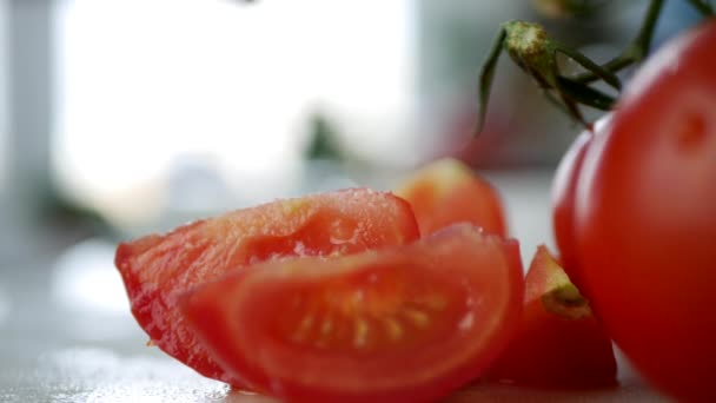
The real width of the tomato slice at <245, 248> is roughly 0.03 meters.
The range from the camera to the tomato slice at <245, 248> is 0.24 meters.
